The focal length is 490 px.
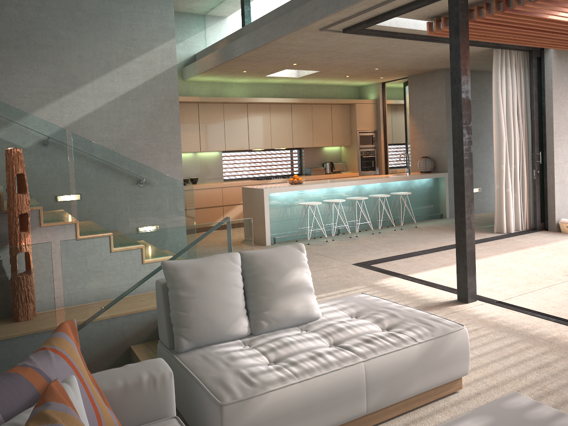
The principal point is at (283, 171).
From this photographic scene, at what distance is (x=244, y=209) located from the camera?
8285 millimetres

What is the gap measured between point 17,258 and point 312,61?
6135 mm

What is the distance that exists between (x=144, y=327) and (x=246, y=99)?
6883mm

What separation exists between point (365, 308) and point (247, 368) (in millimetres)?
1134

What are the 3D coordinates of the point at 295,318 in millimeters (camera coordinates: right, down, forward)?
(73, 896, 3001)

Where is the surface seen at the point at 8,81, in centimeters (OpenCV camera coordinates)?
(-331, -108, 589)

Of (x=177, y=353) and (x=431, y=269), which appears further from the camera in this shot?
(x=431, y=269)

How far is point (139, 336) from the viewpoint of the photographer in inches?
130

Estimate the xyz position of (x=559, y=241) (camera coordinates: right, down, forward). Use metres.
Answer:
(4.02, 1.01, 7.16)

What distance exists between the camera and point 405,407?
2.68 m

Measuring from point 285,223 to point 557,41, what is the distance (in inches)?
186

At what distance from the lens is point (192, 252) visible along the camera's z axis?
3472 millimetres

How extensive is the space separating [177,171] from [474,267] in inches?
164

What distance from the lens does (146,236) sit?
10.9 feet

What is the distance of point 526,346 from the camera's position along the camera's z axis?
3.50 m

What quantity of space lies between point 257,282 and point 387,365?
882mm

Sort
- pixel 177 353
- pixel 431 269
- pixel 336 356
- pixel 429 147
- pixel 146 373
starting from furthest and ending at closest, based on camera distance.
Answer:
pixel 429 147
pixel 431 269
pixel 177 353
pixel 336 356
pixel 146 373

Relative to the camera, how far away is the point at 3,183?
15.5 ft

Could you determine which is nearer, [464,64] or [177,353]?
[177,353]

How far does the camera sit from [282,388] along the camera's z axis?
7.41 ft

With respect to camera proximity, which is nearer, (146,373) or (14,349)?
(146,373)

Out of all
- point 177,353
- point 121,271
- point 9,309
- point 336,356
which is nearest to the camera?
point 336,356

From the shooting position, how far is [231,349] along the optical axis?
2.70 m
